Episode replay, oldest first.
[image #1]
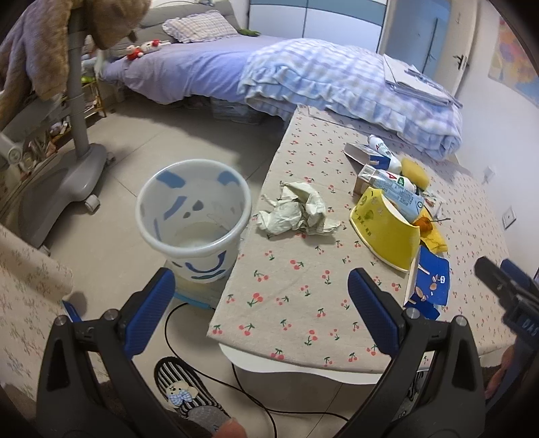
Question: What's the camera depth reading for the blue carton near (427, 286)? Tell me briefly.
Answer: 20.8 centimeters, roughly.

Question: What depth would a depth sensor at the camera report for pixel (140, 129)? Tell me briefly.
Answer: Looks like 96.6 centimeters.

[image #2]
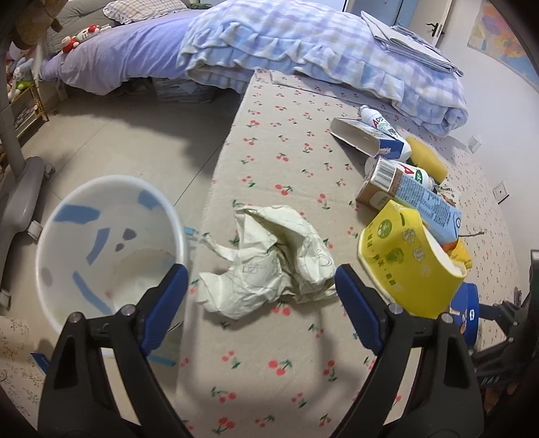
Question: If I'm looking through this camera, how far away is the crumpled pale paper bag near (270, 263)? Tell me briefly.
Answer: 12.3 centimeters or so.

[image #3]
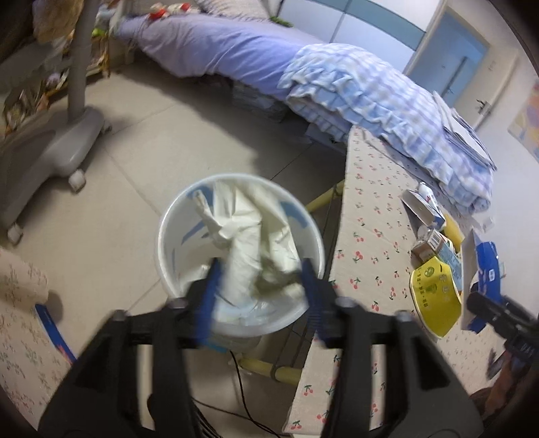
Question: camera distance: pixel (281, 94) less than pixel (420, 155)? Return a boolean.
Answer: false

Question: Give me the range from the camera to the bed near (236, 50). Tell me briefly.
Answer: Somewhere near 56.1 centimeters.

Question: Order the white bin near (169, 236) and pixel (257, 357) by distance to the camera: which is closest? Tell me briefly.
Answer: The white bin near (169, 236), I think.

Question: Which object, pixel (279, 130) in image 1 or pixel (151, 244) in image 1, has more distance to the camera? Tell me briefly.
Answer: My answer is pixel (279, 130) in image 1.

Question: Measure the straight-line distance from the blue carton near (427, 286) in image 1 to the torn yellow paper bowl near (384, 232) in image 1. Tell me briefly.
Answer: Roughly 11.1 centimeters.

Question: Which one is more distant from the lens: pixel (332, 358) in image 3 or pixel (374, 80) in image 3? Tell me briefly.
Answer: That would be pixel (374, 80) in image 3.

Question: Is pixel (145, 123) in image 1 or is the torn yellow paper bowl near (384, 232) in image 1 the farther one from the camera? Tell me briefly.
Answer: Probably pixel (145, 123) in image 1.

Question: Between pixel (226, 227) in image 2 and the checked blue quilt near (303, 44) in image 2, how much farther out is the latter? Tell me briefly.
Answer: 12.8 centimeters farther.

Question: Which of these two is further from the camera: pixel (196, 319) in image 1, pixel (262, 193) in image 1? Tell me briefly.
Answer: Pixel (196, 319) in image 1 is farther.

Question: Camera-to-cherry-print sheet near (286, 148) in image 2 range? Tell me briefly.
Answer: That's 23.3 centimeters.

